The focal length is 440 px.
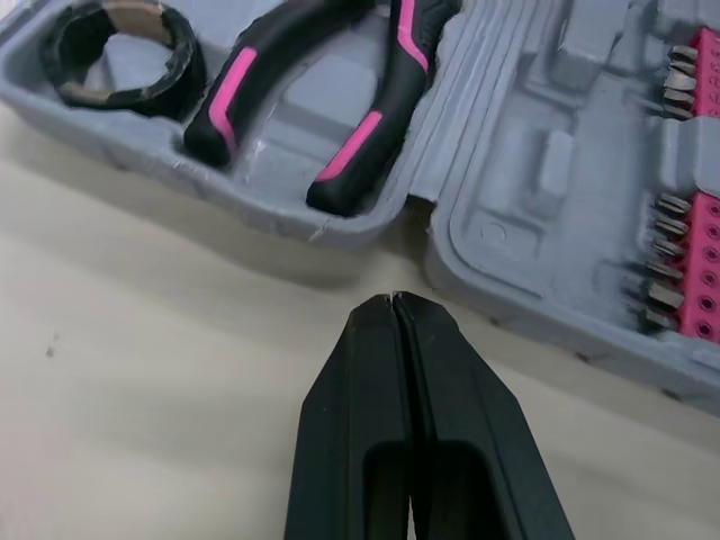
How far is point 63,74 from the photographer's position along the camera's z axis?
12.0 cm

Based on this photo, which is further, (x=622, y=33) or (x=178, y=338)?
(x=622, y=33)

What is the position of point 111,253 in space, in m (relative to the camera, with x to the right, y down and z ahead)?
(-0.065, -0.004, 0.115)

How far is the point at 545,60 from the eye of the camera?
143 mm

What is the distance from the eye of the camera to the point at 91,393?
0.101 meters

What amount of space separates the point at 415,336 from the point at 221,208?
0.073m

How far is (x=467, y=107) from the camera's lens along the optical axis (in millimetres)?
129

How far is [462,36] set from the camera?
142mm

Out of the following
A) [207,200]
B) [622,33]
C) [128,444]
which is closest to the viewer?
[128,444]

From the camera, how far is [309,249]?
0.396ft

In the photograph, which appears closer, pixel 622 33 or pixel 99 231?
pixel 99 231

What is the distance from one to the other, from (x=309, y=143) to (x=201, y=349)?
6.3cm

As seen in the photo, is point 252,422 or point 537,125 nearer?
point 252,422

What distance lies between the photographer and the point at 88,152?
0.388 feet

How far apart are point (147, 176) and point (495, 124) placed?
10.0cm

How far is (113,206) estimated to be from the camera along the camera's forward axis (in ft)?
0.392

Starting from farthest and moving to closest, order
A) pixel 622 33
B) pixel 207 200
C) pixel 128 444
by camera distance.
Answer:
pixel 622 33
pixel 207 200
pixel 128 444

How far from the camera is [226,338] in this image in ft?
0.359

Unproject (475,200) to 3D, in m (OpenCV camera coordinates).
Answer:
(0.031, -0.019, 0.120)

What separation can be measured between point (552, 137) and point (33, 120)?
0.478 feet

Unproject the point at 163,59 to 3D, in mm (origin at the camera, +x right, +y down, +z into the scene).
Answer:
(-58, -61, 128)

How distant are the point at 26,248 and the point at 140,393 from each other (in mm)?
51

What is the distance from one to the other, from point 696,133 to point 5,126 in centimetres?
20.5
